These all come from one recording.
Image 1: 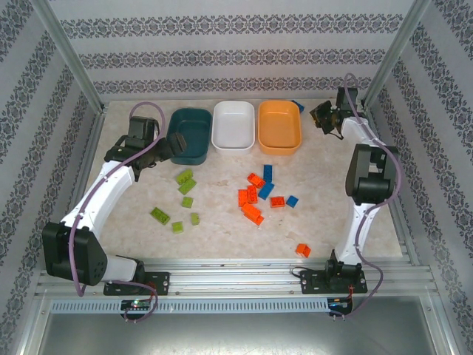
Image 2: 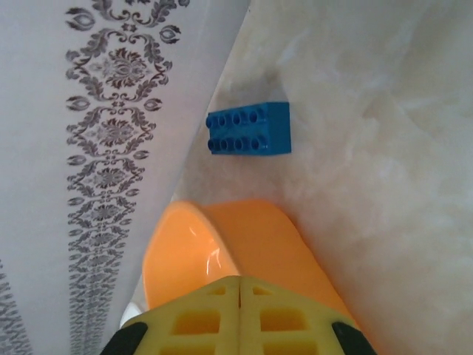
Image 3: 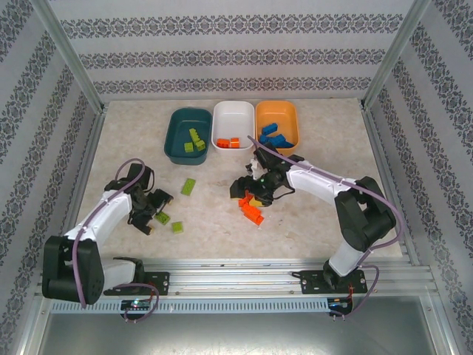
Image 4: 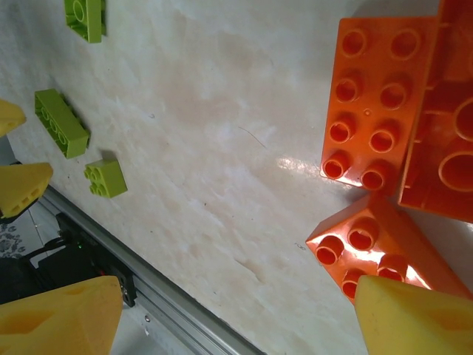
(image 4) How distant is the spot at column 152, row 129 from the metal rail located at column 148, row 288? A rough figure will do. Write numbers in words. Twenty-two centimetres.
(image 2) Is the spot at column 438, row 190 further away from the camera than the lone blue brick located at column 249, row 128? No.
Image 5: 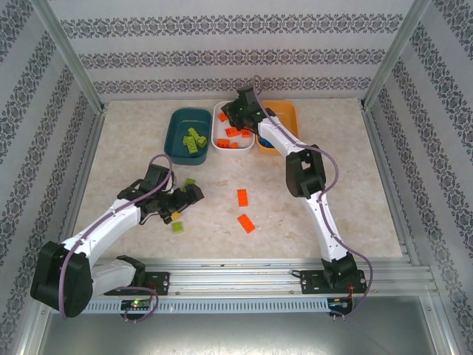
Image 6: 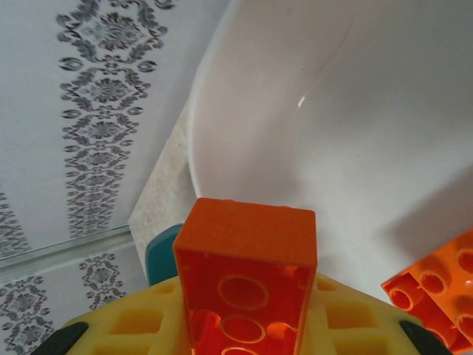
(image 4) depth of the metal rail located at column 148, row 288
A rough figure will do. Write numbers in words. Thirty-six centimetres.
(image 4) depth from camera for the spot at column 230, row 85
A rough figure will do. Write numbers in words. Sixteen centimetres.
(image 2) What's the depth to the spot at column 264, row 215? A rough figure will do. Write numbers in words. Eighteen centimetres.
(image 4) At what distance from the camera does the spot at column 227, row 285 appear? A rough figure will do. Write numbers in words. Twenty-four centimetres.
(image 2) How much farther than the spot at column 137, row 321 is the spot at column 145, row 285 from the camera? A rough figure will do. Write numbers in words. Nineteen centimetres.
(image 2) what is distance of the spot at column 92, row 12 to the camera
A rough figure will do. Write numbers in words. Sixteen centimetres.
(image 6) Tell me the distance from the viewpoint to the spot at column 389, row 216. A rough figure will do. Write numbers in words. Thirteen centimetres.
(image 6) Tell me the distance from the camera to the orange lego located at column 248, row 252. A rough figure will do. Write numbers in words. Six centimetres.
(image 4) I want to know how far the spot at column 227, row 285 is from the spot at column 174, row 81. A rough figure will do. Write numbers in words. Sixteen centimetres.
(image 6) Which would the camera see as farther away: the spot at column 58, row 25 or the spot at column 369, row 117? The spot at column 58, row 25.
